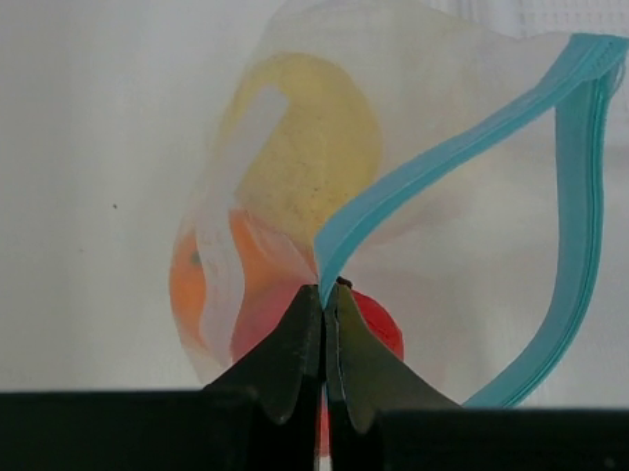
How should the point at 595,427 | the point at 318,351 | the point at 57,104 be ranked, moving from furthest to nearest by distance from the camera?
1. the point at 57,104
2. the point at 318,351
3. the point at 595,427

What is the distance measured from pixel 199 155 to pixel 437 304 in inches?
8.32

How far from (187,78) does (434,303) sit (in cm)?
26.0

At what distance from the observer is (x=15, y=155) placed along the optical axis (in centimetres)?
41.5

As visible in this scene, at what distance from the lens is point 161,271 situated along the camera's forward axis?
15.62 inches

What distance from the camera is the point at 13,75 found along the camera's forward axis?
42.9 centimetres

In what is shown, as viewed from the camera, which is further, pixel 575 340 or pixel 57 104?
pixel 57 104

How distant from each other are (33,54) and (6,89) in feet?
0.117

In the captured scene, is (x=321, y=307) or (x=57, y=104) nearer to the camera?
(x=321, y=307)

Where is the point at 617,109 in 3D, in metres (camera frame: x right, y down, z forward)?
(0.241, -0.100, 0.423)

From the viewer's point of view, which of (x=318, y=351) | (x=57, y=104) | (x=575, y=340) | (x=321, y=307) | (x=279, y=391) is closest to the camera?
(x=279, y=391)

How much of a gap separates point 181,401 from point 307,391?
0.156ft

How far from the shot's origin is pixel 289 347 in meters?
0.098

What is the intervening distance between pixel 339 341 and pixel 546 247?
34.6 cm

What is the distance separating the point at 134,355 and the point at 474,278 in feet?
0.826

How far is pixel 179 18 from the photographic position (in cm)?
44.0

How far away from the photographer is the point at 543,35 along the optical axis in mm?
435

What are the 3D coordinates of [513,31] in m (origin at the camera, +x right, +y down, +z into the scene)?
(0.163, -0.167, 0.435)

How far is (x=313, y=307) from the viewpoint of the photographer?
12.3 centimetres

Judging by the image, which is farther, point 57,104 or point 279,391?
point 57,104

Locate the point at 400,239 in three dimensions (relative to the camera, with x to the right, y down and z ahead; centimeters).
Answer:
(6.4, 0.3, 40.3)

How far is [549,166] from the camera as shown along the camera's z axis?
415 mm

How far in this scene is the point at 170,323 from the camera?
1.276 feet
